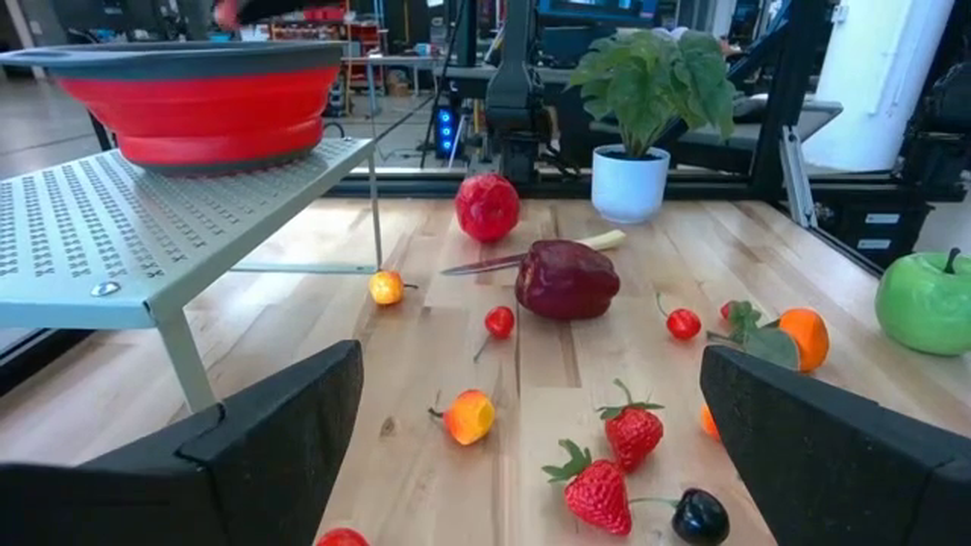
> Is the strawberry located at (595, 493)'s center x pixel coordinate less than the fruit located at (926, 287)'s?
Yes.
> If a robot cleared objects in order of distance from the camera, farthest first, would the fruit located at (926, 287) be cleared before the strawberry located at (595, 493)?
Yes.
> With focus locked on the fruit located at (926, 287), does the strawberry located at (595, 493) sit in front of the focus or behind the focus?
In front of the focus.
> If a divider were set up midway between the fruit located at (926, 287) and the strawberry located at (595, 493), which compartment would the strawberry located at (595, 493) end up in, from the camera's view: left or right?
Left.
